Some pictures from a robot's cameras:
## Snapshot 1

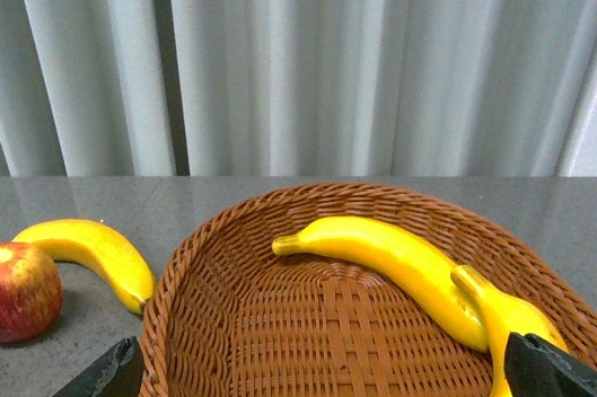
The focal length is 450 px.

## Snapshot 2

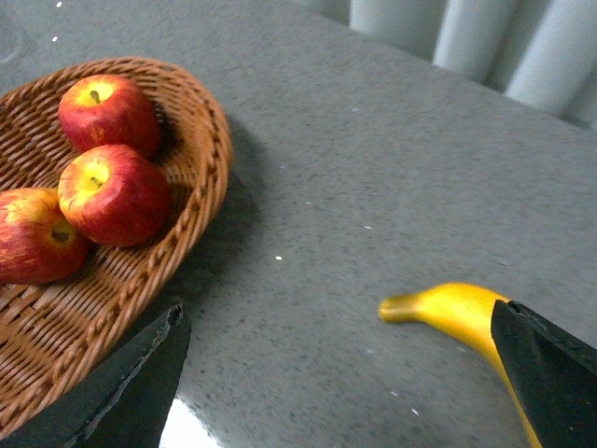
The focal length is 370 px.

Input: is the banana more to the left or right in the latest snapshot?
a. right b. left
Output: a.
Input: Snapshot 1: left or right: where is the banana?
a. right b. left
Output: b.
